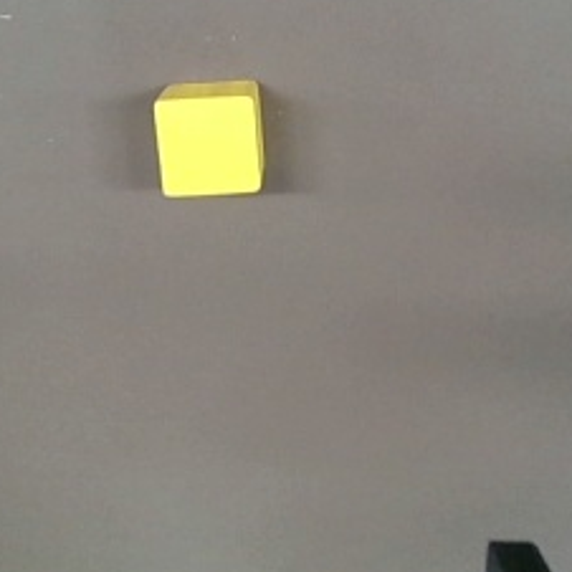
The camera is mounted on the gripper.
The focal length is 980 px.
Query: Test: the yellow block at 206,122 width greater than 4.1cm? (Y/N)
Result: Y
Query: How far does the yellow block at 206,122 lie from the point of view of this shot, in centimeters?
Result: Roughly 48.3cm
